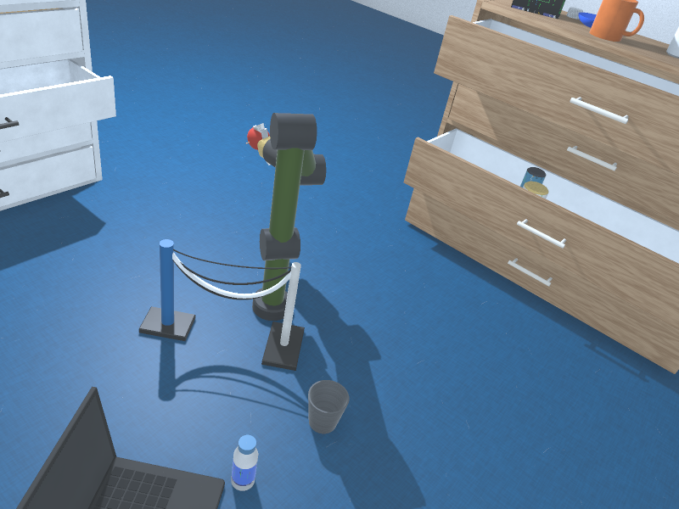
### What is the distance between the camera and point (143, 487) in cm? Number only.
96.8

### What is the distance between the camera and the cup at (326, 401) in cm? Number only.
116.0

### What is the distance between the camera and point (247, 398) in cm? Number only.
116.8

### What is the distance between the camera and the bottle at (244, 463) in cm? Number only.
95.8

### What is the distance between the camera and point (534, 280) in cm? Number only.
158.1

